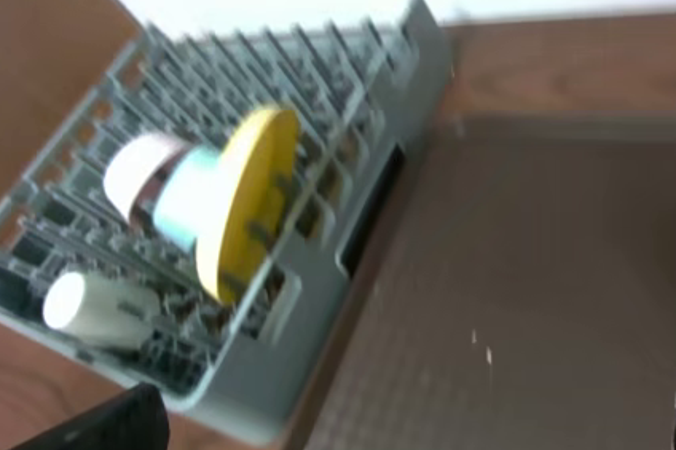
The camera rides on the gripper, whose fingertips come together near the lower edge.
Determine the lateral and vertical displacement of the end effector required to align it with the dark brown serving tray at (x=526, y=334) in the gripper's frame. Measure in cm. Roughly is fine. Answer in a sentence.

Shift 9 centimetres right and 17 centimetres down.

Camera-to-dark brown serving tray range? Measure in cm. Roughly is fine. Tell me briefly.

41 centimetres, roughly.

